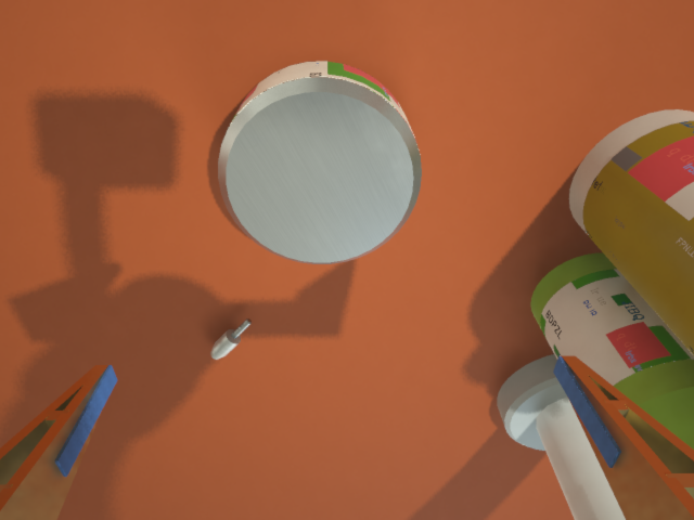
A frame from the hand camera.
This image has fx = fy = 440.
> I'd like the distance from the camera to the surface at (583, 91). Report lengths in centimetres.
Around 19.6 centimetres.
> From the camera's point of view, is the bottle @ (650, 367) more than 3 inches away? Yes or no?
Yes
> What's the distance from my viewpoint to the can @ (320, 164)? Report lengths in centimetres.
Looks like 17.4 centimetres.
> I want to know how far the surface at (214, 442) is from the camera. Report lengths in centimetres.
About 35.0 centimetres.
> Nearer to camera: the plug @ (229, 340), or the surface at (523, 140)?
The surface at (523, 140) is in front.
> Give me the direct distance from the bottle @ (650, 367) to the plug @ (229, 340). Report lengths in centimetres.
Straight line: 21.4 centimetres.
